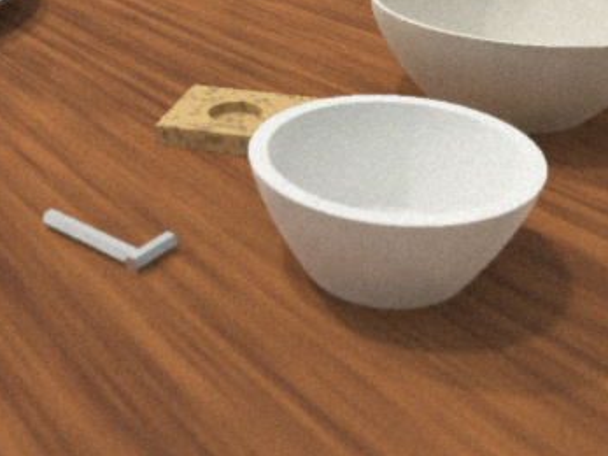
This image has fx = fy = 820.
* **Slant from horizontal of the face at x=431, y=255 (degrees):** 69°
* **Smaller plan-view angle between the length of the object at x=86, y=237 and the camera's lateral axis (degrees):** 35°
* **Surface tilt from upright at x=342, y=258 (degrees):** 24°
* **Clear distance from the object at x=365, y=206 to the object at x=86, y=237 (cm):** 3.1 cm
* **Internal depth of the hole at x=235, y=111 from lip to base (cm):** 0.5 cm
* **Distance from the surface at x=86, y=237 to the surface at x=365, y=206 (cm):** 8.6 cm
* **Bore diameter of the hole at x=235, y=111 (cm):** 2.1 cm
